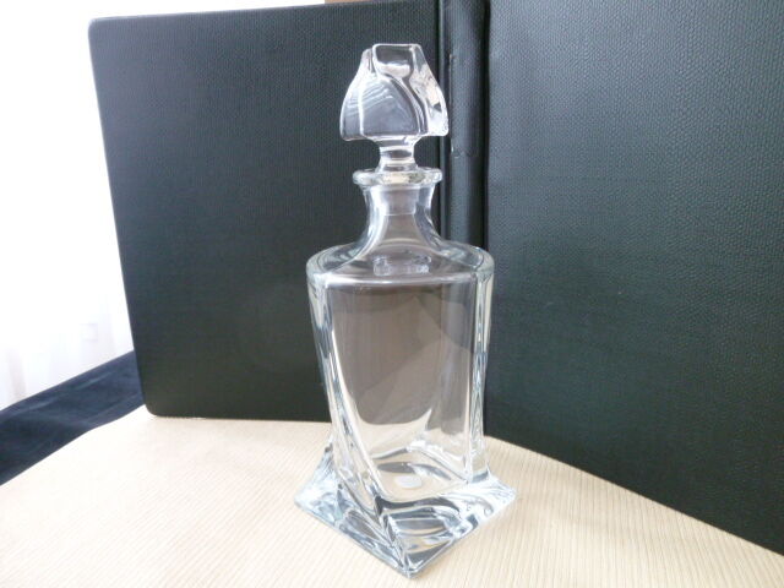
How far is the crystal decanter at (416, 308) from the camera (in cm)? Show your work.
Opposite edges: (409, 43), (409, 577)
Actual size ≈ 34.3 cm
Apparent size = 577 - 43 = 534 px
Focal length ≈ 570 px
Distance from the camera = focal length × actual size / apparent size = 570 × 34.3 / 534 = 36.6 cm
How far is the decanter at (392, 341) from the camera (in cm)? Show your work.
Opposite edges: (422, 49), (399, 572)
Actual size ≈ 33.6 cm
Apparent size = √((422 - 399)² + (572 - 49)²) = 524 px
Distance from the camera = focal length × actual size / apparent size = 570 × 33.6 / 524 = 36.5 cm
